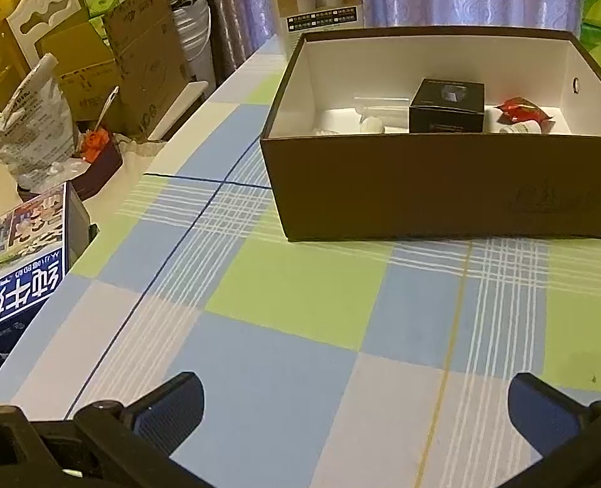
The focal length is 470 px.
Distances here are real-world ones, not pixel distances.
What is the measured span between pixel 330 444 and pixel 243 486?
69 mm

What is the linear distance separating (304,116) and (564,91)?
1.118ft

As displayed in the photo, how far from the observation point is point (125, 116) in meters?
1.24

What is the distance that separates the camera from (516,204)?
1.261 feet

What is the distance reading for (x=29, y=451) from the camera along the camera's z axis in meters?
0.07

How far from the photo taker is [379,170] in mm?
381

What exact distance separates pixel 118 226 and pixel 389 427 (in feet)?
1.26

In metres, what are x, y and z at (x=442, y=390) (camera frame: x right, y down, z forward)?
(0.104, 0.108, 0.323)

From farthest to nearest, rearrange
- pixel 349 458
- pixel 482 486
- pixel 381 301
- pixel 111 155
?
pixel 111 155, pixel 381 301, pixel 349 458, pixel 482 486

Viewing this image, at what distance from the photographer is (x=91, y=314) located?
435 mm

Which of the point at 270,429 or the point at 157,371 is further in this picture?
the point at 157,371

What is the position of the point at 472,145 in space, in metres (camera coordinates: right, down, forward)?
(0.134, -0.079, 0.347)

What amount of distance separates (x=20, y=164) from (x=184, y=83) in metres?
0.67

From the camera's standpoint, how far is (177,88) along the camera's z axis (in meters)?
1.49

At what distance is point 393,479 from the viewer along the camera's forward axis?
0.925 ft

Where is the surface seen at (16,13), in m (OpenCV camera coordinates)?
(-0.922, -0.728, 1.152)

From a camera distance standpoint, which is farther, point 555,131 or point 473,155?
point 555,131

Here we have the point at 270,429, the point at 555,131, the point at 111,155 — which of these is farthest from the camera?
the point at 111,155

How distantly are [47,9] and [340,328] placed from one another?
152.9 cm

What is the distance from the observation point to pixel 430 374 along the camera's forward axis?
0.34m

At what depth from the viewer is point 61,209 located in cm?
67.8

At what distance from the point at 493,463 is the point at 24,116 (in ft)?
4.12

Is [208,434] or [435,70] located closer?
[208,434]
